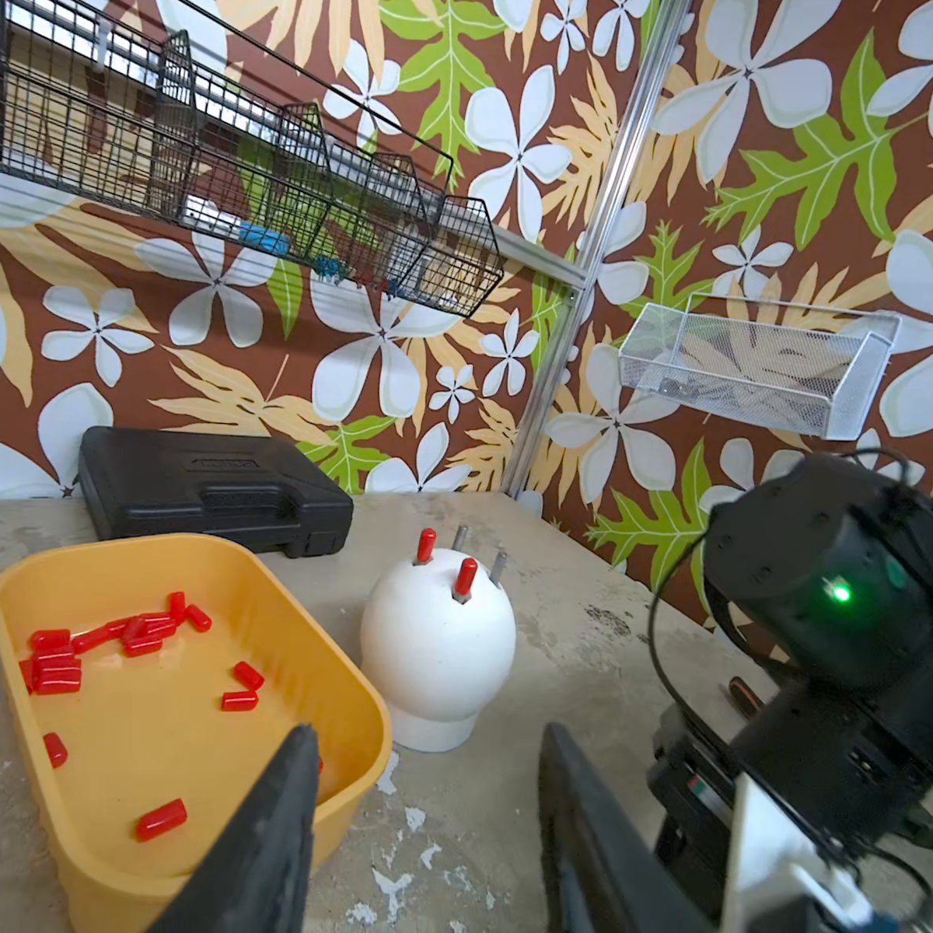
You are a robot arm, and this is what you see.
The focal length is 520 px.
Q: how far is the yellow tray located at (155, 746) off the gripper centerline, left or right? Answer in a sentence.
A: The left/right displacement of the yellow tray located at (155, 746) relative to the tool tip is 0.166 m to the left.
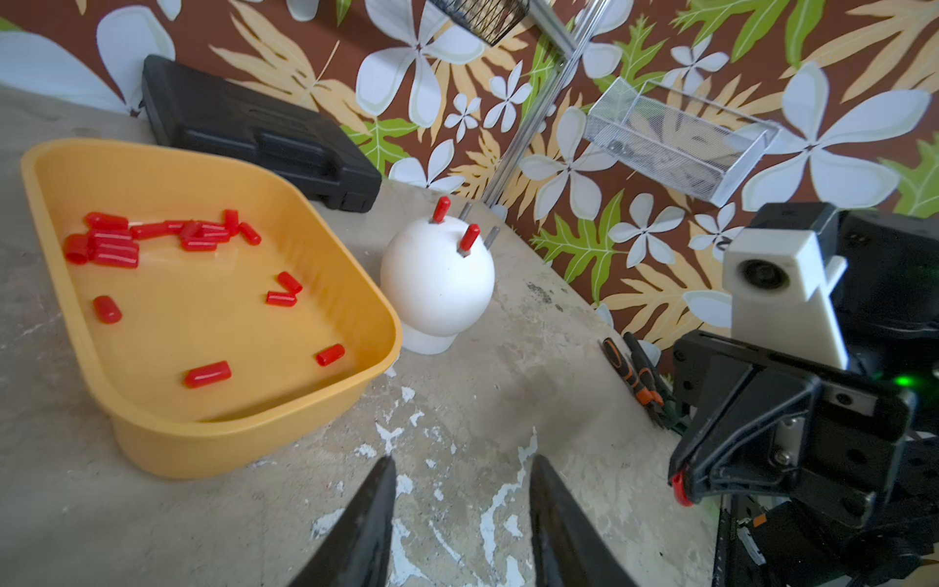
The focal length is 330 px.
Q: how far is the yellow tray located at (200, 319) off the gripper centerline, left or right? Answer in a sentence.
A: The left/right displacement of the yellow tray located at (200, 319) relative to the tool tip is 0.196 m to the left.
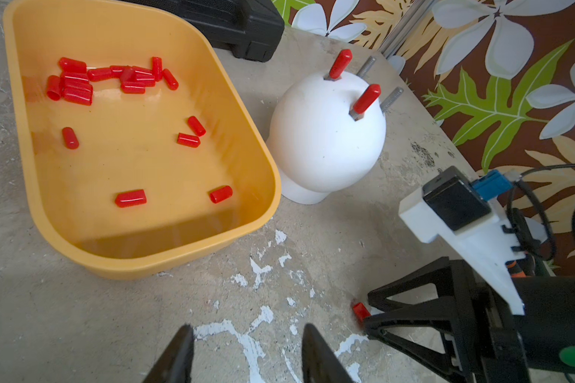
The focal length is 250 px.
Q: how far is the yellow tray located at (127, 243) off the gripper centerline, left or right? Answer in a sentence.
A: The left/right displacement of the yellow tray located at (127, 243) relative to the tool tip is 0.097 m to the left.
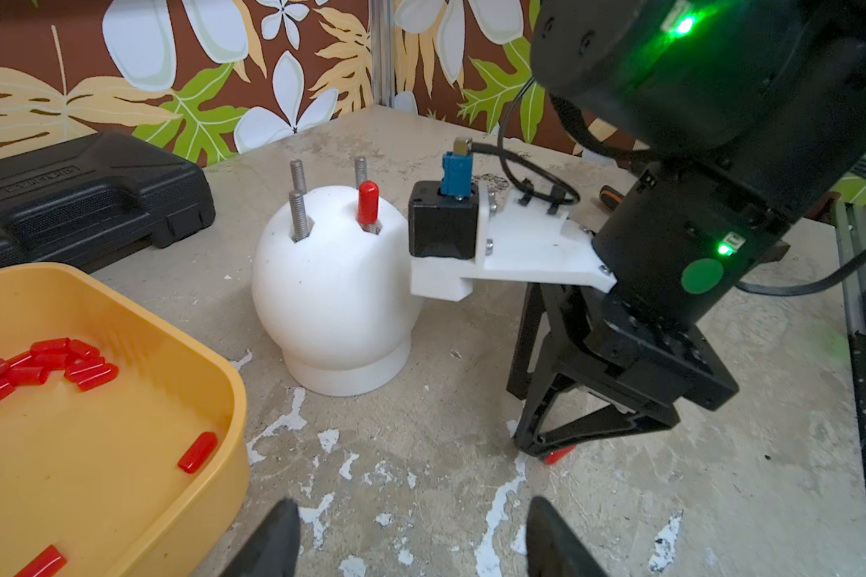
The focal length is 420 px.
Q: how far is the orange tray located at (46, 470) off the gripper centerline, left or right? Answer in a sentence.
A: The left/right displacement of the orange tray located at (46, 470) relative to the tool tip is 0.216 m to the left.
